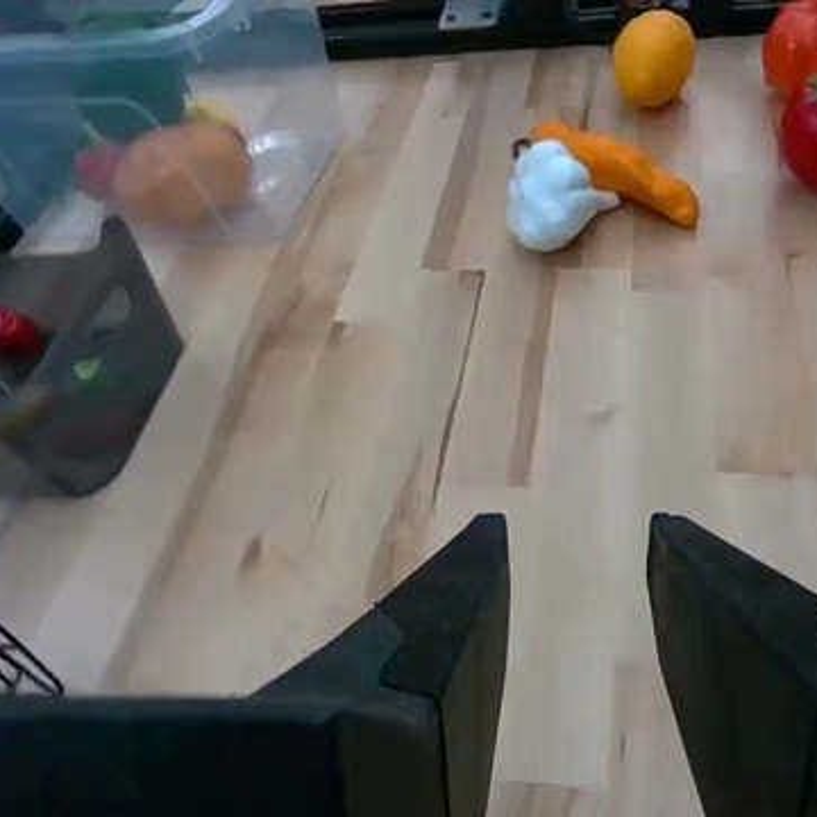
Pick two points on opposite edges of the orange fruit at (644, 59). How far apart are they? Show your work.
Physical size: about 5.6 cm
Endpoints: (613, 59), (693, 59)
Size in the image = 693 - 613 = 80 px
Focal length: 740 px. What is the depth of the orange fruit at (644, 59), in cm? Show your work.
Depth = focal length * physical size / size in the image = 740 * 5.6 / 80 = 51.8 cm
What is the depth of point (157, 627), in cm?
32.9
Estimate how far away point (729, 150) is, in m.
0.49
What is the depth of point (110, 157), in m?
0.46
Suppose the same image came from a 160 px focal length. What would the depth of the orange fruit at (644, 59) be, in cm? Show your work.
Depth = focal length * physical size / size in the image = 160 * 5.6 / 80 = 11.2 cm
